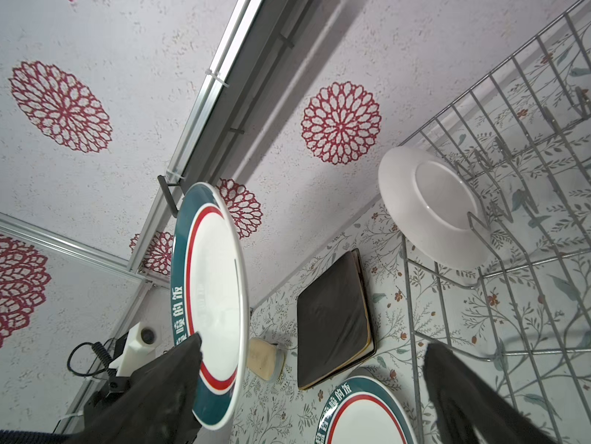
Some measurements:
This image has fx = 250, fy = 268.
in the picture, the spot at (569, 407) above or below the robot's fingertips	below
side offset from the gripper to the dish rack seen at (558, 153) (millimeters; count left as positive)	-319
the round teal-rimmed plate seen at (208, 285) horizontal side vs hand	left
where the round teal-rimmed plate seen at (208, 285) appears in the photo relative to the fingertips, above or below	above
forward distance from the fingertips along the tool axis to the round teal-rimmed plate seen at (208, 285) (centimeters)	15
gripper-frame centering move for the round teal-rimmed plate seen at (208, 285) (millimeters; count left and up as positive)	114, -101
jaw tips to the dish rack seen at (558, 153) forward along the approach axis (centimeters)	25
